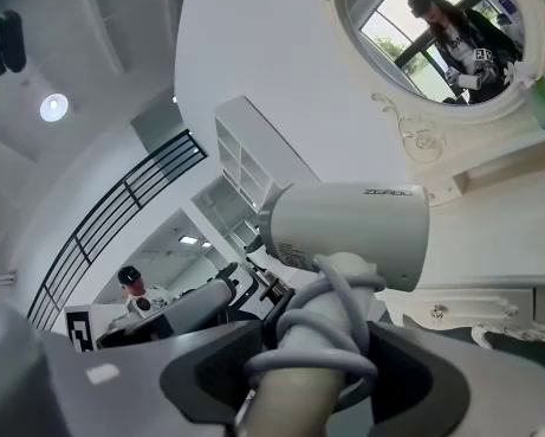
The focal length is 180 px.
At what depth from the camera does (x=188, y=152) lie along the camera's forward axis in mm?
3493

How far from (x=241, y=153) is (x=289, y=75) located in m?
0.622

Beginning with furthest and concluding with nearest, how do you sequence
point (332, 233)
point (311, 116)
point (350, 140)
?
1. point (311, 116)
2. point (350, 140)
3. point (332, 233)

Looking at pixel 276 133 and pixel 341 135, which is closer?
pixel 341 135

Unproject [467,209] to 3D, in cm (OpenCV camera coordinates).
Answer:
(48.8, -3.6, 28.9)

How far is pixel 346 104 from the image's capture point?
619 mm

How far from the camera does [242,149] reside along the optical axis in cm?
120.6

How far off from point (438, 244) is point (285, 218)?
0.416 m

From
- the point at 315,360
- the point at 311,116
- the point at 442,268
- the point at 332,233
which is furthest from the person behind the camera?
the point at 311,116

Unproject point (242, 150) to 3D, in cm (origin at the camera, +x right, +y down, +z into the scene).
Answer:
(-21.2, -46.5, 122.6)

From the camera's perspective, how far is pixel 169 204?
3.085 m

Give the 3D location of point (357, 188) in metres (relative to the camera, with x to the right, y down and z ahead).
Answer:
(0.053, -0.020, 0.103)

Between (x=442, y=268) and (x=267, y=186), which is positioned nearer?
(x=442, y=268)

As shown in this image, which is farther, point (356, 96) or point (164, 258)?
point (164, 258)

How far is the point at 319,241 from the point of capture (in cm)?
10.5

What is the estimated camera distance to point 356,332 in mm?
75

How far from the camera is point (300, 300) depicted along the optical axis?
94 millimetres

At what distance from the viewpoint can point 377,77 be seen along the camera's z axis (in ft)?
1.362

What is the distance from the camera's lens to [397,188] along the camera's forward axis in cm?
9.1

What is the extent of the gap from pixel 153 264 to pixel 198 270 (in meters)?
1.342

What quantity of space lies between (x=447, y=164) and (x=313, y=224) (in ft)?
1.974

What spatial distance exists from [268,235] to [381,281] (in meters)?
0.079

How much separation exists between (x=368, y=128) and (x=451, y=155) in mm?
338
